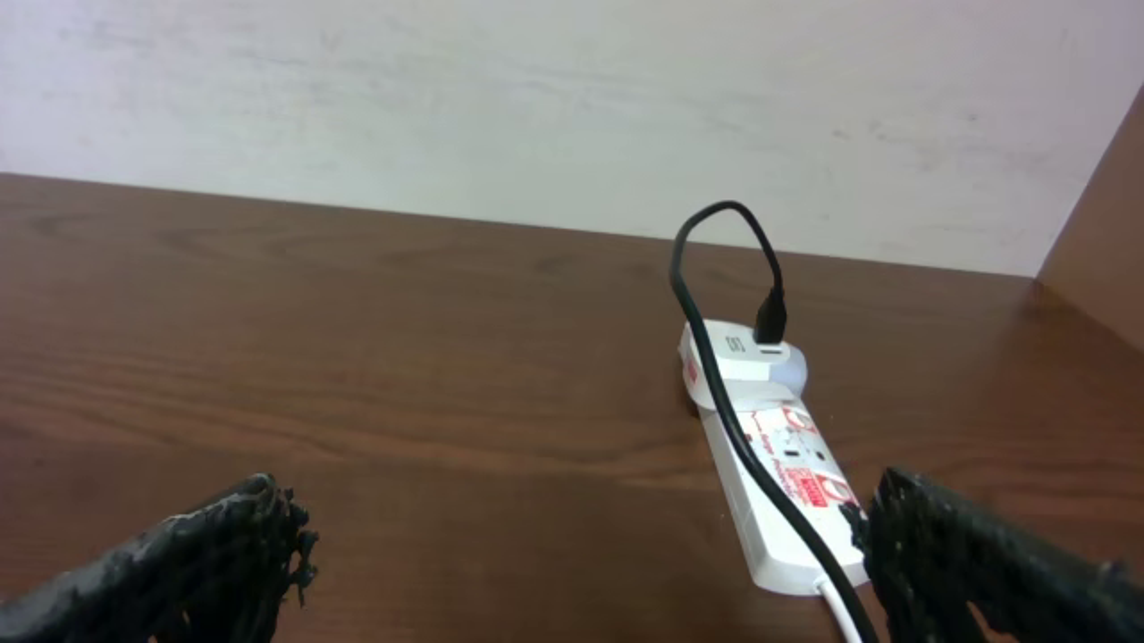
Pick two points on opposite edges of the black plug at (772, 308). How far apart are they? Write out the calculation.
True size ≈ 3.5 cm
Opposite edges: (766, 343), (776, 286)
Apparent size = √((776 − 766)² + (343 − 286)²) = 58 px
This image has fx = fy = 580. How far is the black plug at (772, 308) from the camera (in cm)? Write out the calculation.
Depth = focal length × true size / apparent size = 580 × 3.5 / 58 = 35.0 cm
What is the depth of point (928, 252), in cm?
64.2
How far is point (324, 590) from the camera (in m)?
0.253
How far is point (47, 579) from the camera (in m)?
0.247
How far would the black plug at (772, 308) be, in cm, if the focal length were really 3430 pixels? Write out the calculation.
Depth = focal length × true size / apparent size = 3430 × 3.5 / 58 = 207.0 cm
